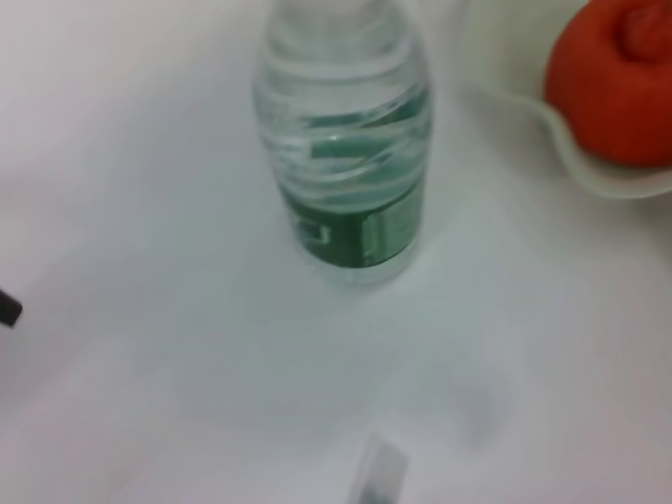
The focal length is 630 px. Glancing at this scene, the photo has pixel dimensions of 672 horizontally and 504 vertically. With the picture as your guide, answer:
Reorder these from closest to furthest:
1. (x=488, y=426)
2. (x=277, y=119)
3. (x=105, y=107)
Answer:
(x=277, y=119) < (x=488, y=426) < (x=105, y=107)

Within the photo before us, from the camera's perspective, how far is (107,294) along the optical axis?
299 millimetres

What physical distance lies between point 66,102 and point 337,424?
0.228 meters

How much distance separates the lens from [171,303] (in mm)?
294

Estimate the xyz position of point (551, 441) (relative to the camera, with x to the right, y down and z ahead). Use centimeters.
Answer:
(8.4, 7.6, 25.9)

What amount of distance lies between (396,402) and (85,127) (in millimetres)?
218

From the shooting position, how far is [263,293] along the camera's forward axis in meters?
0.294

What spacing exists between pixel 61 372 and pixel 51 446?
3.2 cm

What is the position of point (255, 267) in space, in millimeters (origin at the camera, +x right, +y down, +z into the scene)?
(-41, 6, 300)

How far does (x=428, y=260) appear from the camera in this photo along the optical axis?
11.62 inches

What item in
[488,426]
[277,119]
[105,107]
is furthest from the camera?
[105,107]

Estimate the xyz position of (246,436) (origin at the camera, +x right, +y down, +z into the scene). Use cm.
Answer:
(-4.1, 7.7, 26.7)

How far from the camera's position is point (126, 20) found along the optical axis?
1.213 feet

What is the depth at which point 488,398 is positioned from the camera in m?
0.267

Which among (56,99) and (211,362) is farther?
(56,99)

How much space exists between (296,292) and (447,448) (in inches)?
3.73

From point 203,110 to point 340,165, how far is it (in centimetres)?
16.3

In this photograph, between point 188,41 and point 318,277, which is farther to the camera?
point 188,41

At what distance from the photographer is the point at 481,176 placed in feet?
1.025

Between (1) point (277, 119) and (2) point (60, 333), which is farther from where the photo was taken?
(2) point (60, 333)

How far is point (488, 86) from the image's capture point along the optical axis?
333mm

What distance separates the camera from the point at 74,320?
11.59 inches

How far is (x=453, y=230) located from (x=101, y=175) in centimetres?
18.0
